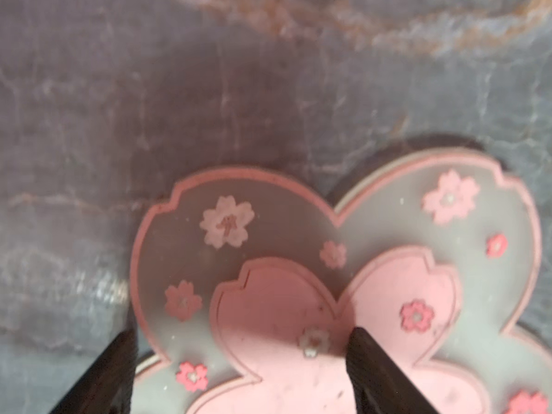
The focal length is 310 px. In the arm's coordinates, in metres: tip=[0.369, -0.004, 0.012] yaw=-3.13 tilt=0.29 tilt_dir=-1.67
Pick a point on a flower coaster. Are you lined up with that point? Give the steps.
Flower coaster: at (261, 270)
Going straight down, the gripper lands at: (238, 342)
Gap right in the picture ≈ 0.006 m
Gap up in the picture ≈ 0.023 m
Picture right, in the arm's axes = (cos(yaw), sin(yaw)) = (cos(-3.13), sin(-3.13)) = (-1.000, -0.012)
Picture up, in the arm's axes = (-sin(yaw), cos(yaw)) = (0.012, -1.000)
Move = gap right · picture right + gap up · picture up = 0.006 · (-1.000, -0.012) + 0.023 · (0.012, -1.000) = (-0.006, -0.023) m
New position = tip + move = (0.369, -0.004) + (-0.006, -0.023) = (0.363, -0.027) m
Length of the move = √((-0.006)² + (-0.023)²) = 0.024 m
Lined up (within 0.02 m)? 0.024 ≥ 0.02, so no
